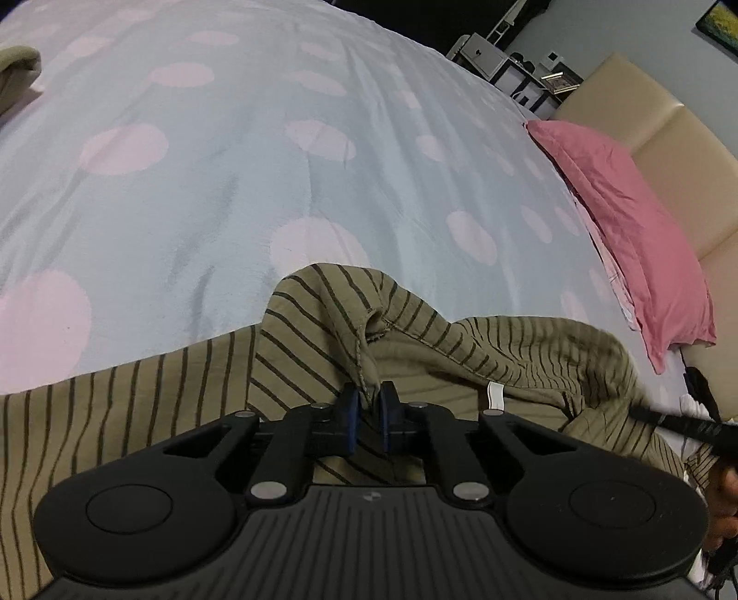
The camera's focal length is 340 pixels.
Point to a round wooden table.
I can't tell, because I don't see any round wooden table.
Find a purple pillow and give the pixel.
I can't see the purple pillow here.
